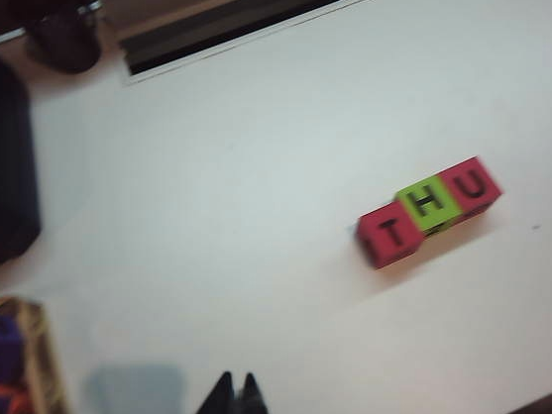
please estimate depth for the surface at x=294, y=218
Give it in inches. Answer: ~21.3 inches
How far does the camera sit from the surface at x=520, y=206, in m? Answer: ~0.526 metres
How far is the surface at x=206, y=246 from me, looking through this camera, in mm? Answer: ~535 millimetres
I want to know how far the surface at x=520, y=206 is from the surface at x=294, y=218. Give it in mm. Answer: ~264 millimetres
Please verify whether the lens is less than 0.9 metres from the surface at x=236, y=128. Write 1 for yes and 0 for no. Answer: 1
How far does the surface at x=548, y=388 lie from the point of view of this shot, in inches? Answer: ~17.7 inches
